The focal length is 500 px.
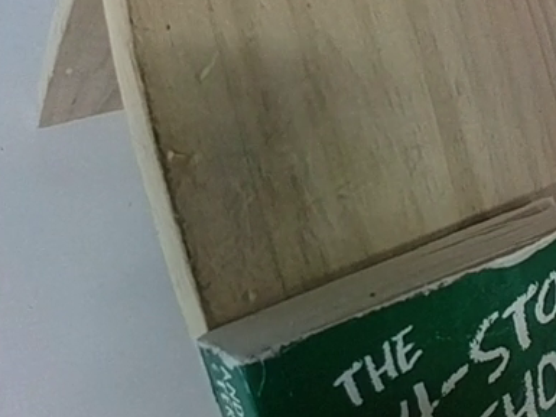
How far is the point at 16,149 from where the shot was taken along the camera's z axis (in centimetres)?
26.9

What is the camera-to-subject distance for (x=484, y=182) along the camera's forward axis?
0.482 feet

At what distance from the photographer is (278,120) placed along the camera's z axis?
11.0cm

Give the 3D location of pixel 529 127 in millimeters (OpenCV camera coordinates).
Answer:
(91, -31, 164)

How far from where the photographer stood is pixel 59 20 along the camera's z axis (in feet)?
0.506

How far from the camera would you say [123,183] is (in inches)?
11.89

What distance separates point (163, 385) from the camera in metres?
0.302

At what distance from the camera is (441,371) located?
0.283 feet

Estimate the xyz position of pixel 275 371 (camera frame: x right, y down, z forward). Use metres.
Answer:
(-0.001, 0.025, 0.073)

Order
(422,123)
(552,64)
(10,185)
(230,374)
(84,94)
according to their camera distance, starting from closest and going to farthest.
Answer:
(230,374)
(422,123)
(552,64)
(84,94)
(10,185)

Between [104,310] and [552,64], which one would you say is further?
[104,310]

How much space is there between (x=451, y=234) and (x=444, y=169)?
0.063 feet

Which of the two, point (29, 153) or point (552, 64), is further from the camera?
point (29, 153)

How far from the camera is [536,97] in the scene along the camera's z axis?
0.169 metres

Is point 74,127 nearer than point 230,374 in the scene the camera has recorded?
No

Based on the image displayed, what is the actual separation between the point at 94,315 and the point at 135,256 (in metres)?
0.045

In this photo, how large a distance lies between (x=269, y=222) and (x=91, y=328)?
22.1 centimetres

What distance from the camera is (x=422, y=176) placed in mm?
132

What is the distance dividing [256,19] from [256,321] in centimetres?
6.6

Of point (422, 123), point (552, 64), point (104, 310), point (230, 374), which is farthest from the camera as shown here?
point (104, 310)

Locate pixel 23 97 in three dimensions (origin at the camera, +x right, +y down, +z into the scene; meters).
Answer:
(-0.156, -0.068, 0.272)

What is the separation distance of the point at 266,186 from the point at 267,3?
4.4 centimetres

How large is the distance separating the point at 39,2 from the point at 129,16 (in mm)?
240
